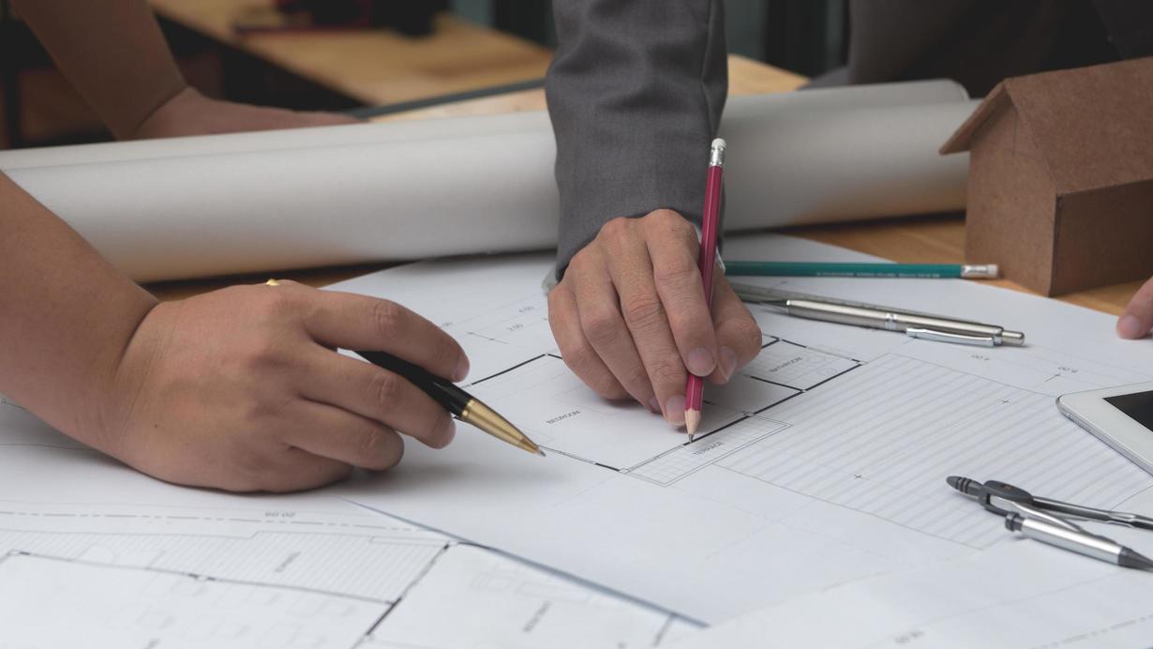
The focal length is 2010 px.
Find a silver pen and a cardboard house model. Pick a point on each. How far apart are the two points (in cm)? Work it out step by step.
Silver pen: pixel (881, 319), depth ~ 104.5 cm
Cardboard house model: pixel (1086, 173), depth ~ 104.8 cm
Gap across the image ~ 13.1 cm
Depth gap = 104.8 - 104.5 = 0.3 cm
Distance = sqrt(gap across the image**2 + depth gap**2) = sqrt(13.1**2 + 0.3**2) = 13.1 cm
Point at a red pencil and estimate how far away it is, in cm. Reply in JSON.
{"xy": [707, 270], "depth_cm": 97.1}
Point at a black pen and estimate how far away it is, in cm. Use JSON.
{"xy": [451, 397], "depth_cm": 89.4}
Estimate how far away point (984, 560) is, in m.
0.826
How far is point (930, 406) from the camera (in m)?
0.957
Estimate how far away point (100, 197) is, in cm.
106.2
